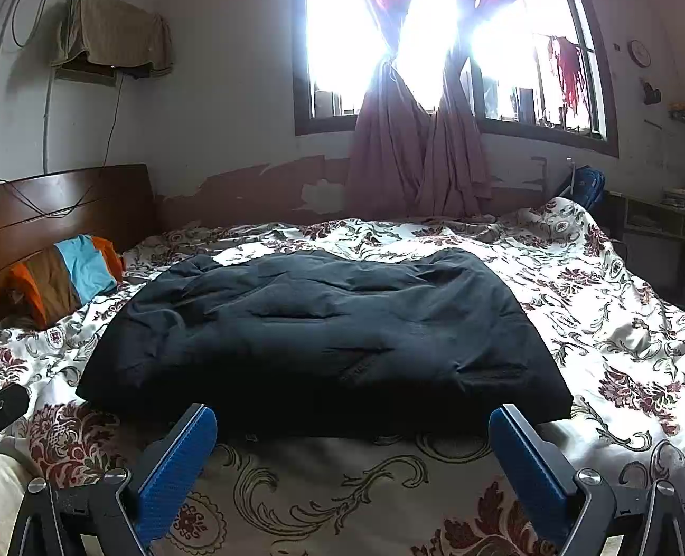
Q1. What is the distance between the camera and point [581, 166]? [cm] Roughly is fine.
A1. roughly 126 centimeters

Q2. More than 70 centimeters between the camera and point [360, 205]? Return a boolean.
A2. true

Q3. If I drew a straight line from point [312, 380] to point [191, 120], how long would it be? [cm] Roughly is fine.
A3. roughly 175 centimeters

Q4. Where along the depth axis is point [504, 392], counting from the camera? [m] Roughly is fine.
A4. roughly 0.22 meters

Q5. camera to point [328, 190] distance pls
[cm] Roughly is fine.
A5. roughly 154 centimeters

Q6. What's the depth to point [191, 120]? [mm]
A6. roughly 1484 millimeters

